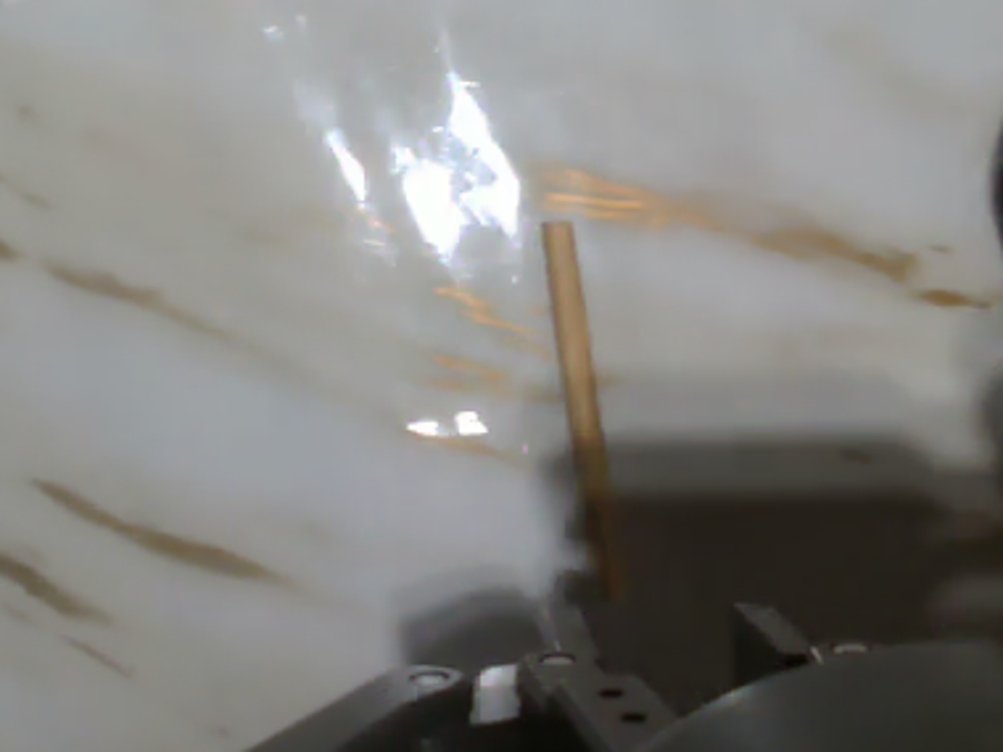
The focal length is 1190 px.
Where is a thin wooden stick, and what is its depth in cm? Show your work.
Position in the image: (558, 230)
Endpoints: (556, 221), (609, 597)
Size in pixels = sqrt((609 - 556)^2 + (597 - 221)^2) = 380 px
Real size: about 10.2 cm
Distance = focal length * real size / size in pixels = 1190 * 10.2 / 380 = 31.9 cm
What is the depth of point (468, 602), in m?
0.322
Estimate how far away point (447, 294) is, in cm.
32.0
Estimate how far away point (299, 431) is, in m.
0.323
